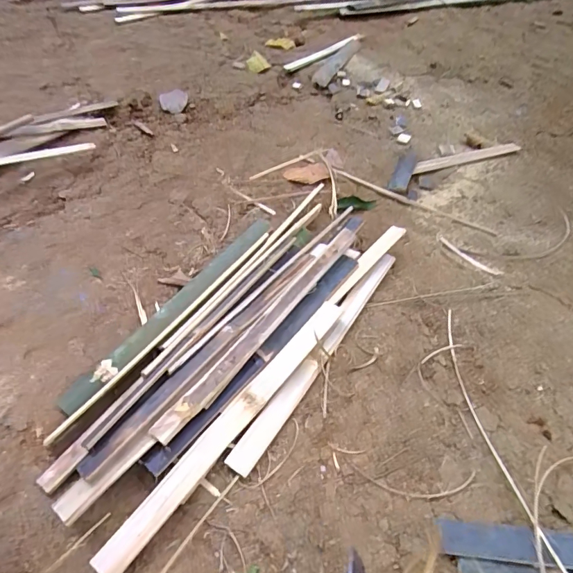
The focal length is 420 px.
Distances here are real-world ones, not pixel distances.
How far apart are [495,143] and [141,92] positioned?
84.3cm

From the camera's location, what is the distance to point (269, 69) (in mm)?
1104

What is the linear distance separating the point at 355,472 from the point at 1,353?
0.498m

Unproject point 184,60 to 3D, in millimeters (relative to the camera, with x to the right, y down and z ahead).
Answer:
(-283, -627, 1168)

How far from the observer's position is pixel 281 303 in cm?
57.1

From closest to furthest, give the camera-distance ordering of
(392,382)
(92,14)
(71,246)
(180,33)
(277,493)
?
(277,493) < (392,382) < (71,246) < (180,33) < (92,14)

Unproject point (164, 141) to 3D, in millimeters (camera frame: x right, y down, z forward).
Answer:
(-266, -315, 920)

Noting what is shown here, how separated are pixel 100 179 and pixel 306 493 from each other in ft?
2.288

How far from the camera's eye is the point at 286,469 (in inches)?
19.25

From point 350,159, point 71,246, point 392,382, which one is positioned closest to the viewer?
point 392,382

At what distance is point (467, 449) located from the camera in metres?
0.502

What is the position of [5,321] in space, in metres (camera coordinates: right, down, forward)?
(-0.403, 0.050, 0.604)

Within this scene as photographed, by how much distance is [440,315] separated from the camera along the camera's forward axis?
639mm

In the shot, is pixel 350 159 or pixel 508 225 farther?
pixel 350 159

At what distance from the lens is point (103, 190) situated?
2.650 feet

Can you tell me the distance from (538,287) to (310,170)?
1.484 ft

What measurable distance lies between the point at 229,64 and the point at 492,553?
1.177m

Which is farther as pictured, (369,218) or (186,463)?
(369,218)

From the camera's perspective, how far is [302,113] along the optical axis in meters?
0.982

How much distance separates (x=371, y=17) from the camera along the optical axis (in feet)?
4.713

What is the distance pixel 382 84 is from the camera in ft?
3.465

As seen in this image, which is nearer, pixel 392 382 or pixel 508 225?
pixel 392 382

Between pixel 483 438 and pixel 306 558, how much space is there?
0.248 m
